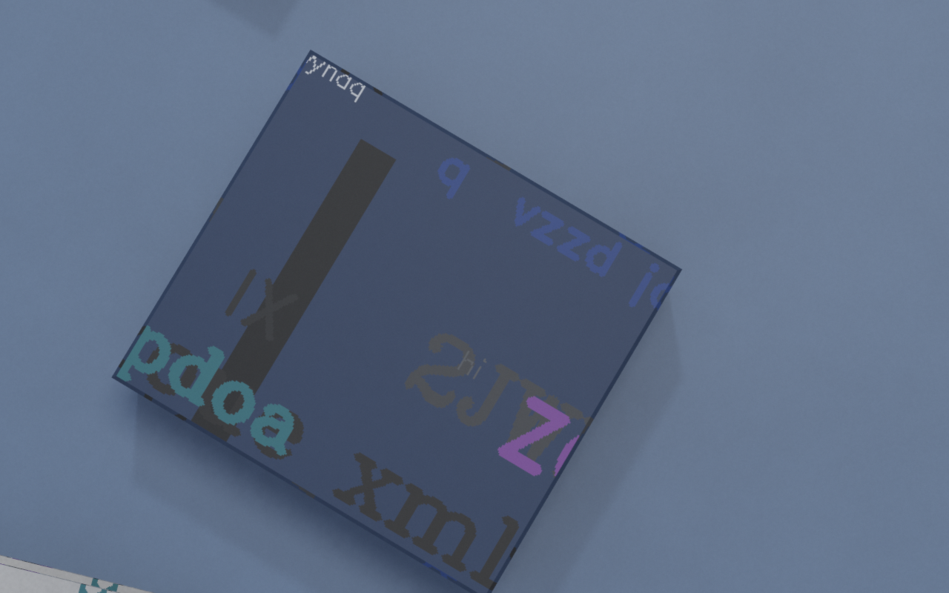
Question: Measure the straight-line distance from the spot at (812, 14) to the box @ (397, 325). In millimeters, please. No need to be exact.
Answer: 111 mm

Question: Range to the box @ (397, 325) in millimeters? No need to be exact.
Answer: 337 mm

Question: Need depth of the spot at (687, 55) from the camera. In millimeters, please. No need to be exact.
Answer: 368 mm

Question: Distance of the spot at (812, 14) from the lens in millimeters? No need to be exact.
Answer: 369 mm

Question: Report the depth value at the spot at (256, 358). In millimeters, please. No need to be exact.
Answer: 336 mm

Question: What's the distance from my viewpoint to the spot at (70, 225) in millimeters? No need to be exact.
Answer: 366 mm

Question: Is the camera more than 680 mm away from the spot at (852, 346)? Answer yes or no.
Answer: No

